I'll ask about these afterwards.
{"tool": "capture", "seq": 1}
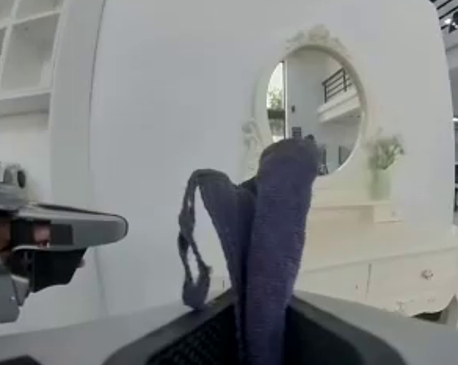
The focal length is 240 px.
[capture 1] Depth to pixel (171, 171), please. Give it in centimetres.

98.2 cm or so.

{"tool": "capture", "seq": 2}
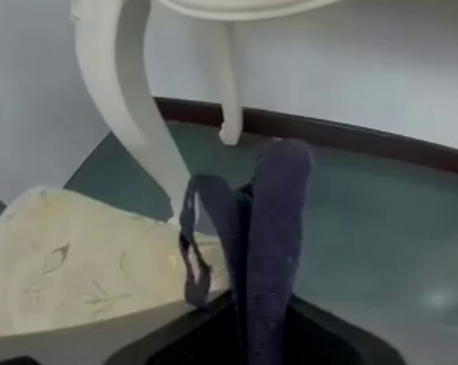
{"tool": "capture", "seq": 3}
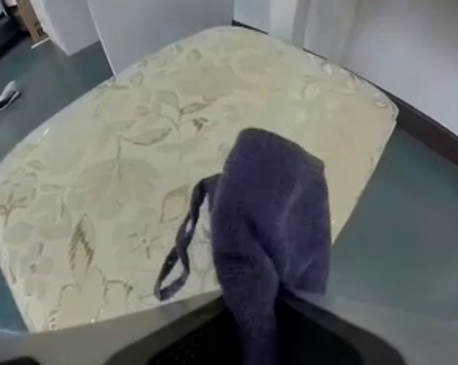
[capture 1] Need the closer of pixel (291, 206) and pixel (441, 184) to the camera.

Pretty sure it's pixel (291, 206).

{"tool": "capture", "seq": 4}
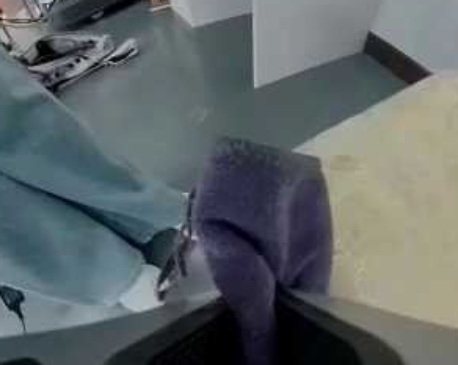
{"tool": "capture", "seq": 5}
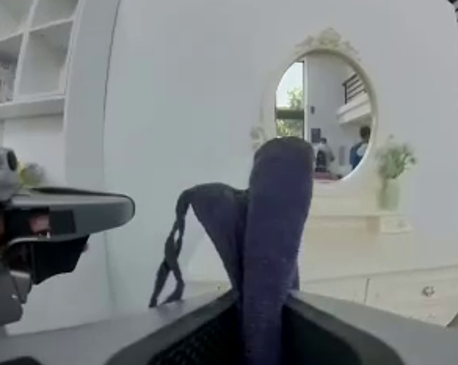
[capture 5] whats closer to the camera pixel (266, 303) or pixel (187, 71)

Pixel (266, 303) is in front.

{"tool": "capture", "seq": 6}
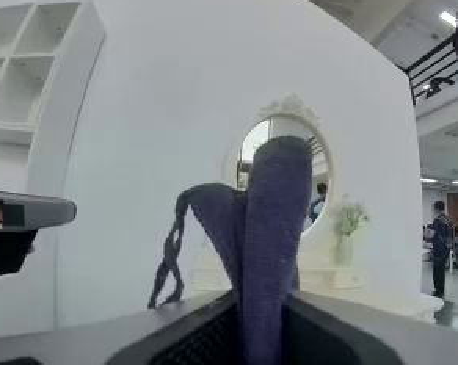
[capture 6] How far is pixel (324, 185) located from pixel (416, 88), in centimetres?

Just about 375.7 cm.

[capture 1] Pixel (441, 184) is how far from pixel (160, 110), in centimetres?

~148.3 cm

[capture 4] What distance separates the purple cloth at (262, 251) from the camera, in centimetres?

Looks like 9.5 cm.

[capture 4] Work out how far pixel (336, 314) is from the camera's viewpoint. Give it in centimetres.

7.4 cm.

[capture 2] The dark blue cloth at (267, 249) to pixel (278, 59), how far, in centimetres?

roughly 63.9 cm

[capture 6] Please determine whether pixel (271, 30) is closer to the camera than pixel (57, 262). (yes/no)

No

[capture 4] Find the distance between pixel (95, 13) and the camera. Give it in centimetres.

I'd estimate 129.7 cm.

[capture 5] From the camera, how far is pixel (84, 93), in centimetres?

Depth: 84.4 cm.

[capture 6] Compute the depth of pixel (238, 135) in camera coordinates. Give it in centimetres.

About 103.6 cm.

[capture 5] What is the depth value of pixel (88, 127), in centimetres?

It's 90.5 cm away.

